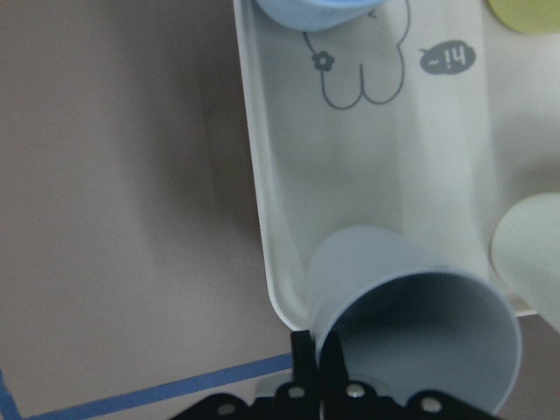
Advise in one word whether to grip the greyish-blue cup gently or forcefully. Gently
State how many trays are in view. One tray
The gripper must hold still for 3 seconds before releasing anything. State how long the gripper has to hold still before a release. 3 seconds
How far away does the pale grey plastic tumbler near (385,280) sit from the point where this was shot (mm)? 145
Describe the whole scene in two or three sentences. A white tray with a simple cartoon line drawing and a speech bubble reading "hi~" sits on a brownish-grey surface marked with blue lines. Pastel cup-like items are on or around the tray, including a greyish-blue one close to the camera. The dark fingers of a gripper show at the bottom edge, by the rim of that cup.
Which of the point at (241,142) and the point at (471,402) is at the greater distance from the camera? point at (241,142)
